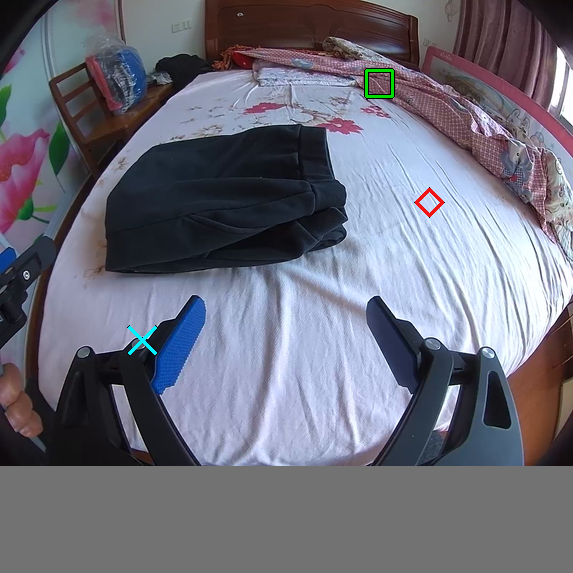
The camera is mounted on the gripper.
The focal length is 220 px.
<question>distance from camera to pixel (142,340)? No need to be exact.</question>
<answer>I'd say 0.07 meters.</answer>
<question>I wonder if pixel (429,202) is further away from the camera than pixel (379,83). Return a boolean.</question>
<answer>false</answer>
